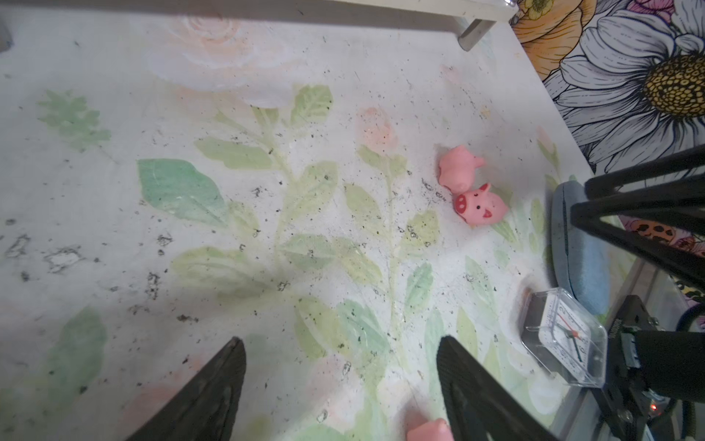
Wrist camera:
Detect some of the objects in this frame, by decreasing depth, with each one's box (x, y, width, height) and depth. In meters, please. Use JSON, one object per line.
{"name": "pink pig toy", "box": [438, 145, 47, 50], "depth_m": 0.230}
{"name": "pink pig toy", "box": [454, 183, 55, 42], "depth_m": 0.226}

